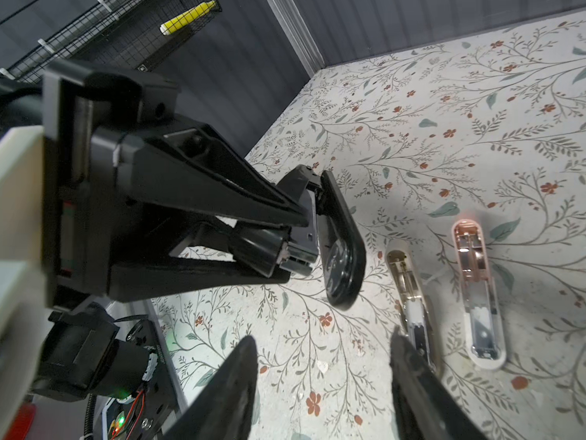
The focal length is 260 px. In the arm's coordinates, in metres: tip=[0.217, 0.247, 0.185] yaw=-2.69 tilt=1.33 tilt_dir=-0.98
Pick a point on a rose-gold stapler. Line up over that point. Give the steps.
Rose-gold stapler: at (478, 288)
Going straight down, the gripper lands at: (434, 428)
Error right in the picture ≈ 0.067 m
Error up in the picture ≈ 0.075 m
Picture right, in the arm's axes = (cos(yaw), sin(yaw)) = (cos(-2.69), sin(-2.69)) = (-0.900, -0.436)
Picture up, in the arm's axes = (-sin(yaw), cos(yaw)) = (0.436, -0.900)
Move = error right × picture right + error up × picture up = 0.067 × (-0.900, -0.436) + 0.075 × (0.436, -0.900) = (-0.028, -0.097) m
Goal = tip + move = (0.217, 0.247) + (-0.028, -0.097) = (0.189, 0.150) m
Distance to move = √((-0.028)² + (-0.097)²) = 0.101 m
Lined up before moving (within 0.02 m)? 0.101 ≥ 0.02, so no
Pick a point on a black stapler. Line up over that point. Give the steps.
Black stapler: at (344, 248)
Going straight down, the gripper lands at: (434, 428)
Error right in the picture ≈ 0.006 m, ignoring height (the point only appears left of the landing spot because of the viewpoint)
Error up in the picture ≈ 0.051 m
Picture right, in the arm's axes = (cos(yaw), sin(yaw)) = (cos(-2.69), sin(-2.69)) = (-0.900, -0.436)
Picture up, in the arm's axes = (-sin(yaw), cos(yaw)) = (0.436, -0.900)
Move = error right × picture right + error up × picture up = 0.006 × (-0.900, -0.436) + 0.051 × (0.436, -0.900) = (0.017, -0.049) m
Goal = tip + move = (0.217, 0.247) + (0.017, -0.049) = (0.234, 0.198) m
Distance to move = √(0.017² + (-0.049)²) = 0.052 m
Lined up before moving (within 0.02 m)? 0.052 ≥ 0.02, so no
